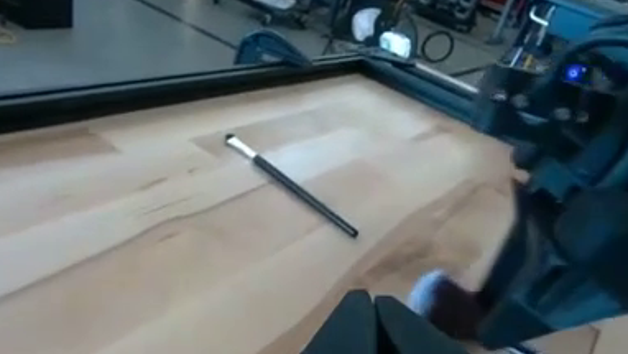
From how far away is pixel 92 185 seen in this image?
317mm

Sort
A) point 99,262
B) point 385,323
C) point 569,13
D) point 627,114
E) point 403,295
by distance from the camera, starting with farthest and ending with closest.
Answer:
point 569,13, point 403,295, point 99,262, point 627,114, point 385,323

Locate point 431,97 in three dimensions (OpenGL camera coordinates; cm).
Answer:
(14.2, 9.4, -64.6)

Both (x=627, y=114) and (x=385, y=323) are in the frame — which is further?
(x=627, y=114)

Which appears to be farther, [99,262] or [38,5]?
[38,5]

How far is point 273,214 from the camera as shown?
1.112 ft

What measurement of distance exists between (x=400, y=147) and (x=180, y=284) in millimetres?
290

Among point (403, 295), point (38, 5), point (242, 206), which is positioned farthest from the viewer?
point (38, 5)

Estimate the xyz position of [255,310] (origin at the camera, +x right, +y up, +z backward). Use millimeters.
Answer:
(-28, -65, -256)

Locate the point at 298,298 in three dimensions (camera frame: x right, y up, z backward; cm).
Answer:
(-0.8, -6.3, -27.2)

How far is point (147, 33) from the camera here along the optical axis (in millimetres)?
3326

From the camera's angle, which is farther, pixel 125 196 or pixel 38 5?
pixel 38 5

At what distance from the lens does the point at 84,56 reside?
2762 millimetres

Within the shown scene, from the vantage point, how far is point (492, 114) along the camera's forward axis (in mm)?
237

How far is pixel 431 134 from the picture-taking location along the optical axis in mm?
552

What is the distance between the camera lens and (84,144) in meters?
0.35

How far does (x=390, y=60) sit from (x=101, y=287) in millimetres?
532

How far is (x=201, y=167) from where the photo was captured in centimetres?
36.9

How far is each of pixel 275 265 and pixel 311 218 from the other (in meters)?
0.06

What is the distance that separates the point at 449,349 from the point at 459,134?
52.3 cm

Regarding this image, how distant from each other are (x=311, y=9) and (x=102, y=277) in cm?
435.9

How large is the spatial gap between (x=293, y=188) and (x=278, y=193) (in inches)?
0.51

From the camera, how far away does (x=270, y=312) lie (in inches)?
10.19
